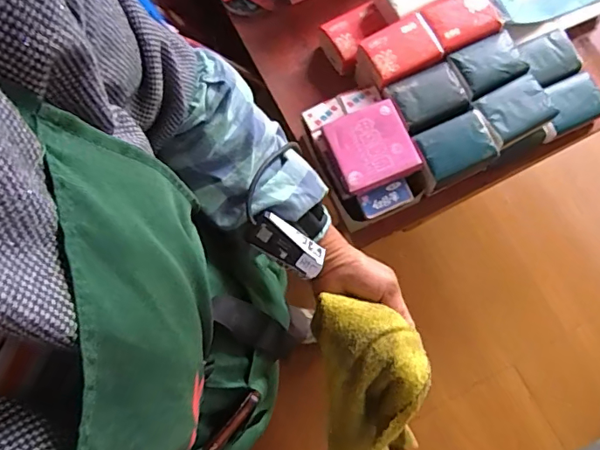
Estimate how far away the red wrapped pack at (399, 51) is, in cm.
84.3
